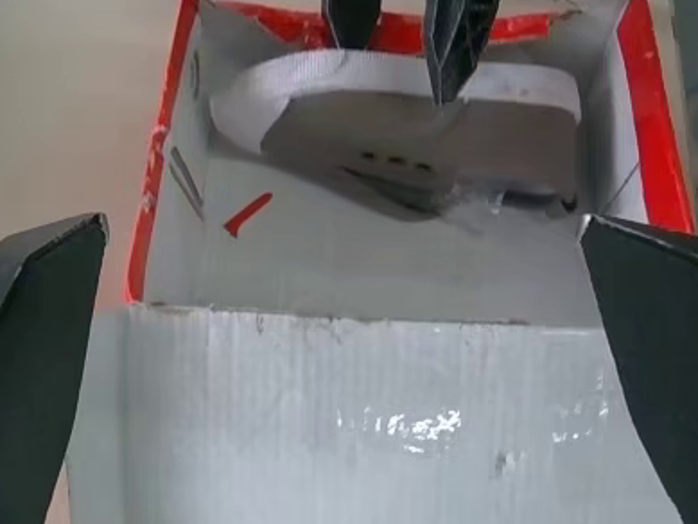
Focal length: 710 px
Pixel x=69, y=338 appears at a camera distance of 3.4 inches.
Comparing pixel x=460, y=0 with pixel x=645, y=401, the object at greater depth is pixel x=460, y=0.
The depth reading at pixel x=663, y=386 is 3.5 inches.
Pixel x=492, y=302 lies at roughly 11.8 inches from the camera.
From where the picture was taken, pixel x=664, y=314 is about 3.5 inches away.
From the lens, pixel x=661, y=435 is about 3.5 inches away.
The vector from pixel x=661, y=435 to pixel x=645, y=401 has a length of 0.2 inches.
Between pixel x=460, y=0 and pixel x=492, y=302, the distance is 5.0 inches.
